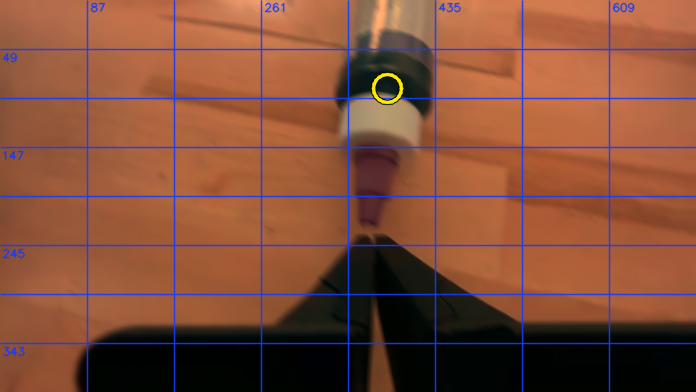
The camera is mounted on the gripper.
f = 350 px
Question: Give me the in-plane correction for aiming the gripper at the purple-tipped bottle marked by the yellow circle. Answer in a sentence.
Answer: Move the gripper 0.2 cm to the right and 4.8 cm up.

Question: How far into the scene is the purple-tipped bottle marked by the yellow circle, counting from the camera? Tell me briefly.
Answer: About 11.0 cm from the camera.

